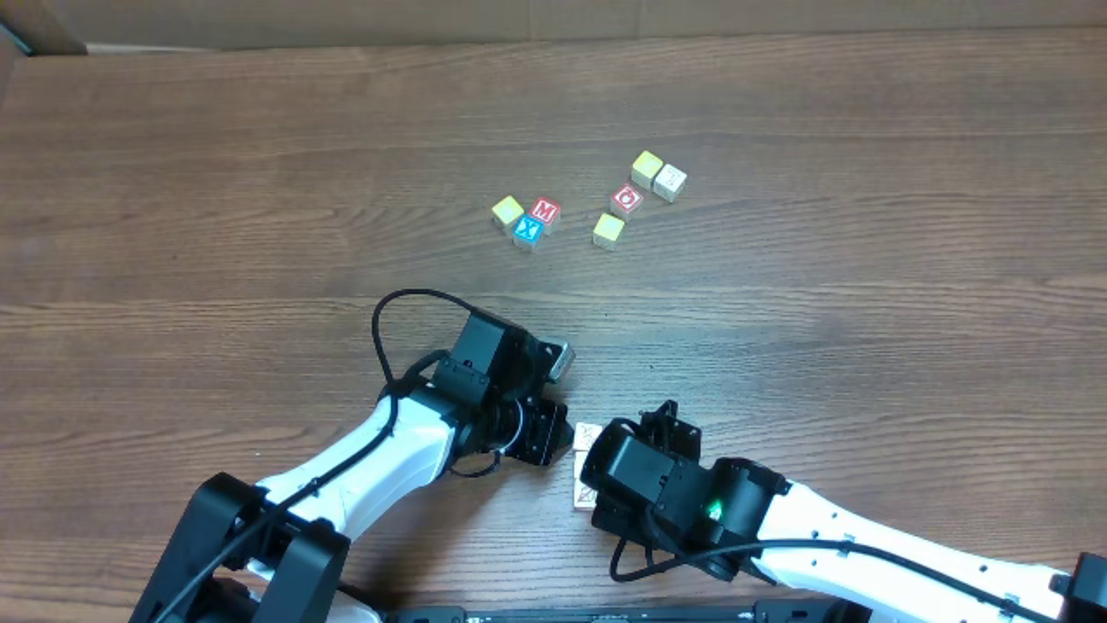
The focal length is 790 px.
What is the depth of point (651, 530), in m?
0.687
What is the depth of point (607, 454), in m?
0.616
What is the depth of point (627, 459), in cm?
60.9
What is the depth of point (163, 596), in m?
0.440
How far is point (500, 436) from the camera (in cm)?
75.3
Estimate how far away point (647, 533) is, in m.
0.701
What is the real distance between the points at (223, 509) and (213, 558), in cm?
2.7
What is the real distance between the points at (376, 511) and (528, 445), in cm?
26.3
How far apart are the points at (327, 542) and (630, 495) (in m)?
0.264
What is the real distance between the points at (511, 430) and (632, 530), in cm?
14.7
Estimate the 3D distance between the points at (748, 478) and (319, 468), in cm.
29.9
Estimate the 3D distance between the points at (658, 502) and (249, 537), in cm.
29.5
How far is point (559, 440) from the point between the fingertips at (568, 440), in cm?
1.3
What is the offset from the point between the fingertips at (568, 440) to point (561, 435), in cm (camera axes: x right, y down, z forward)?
-0.8, -0.8, -1.4
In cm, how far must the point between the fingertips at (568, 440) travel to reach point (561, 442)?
1.8
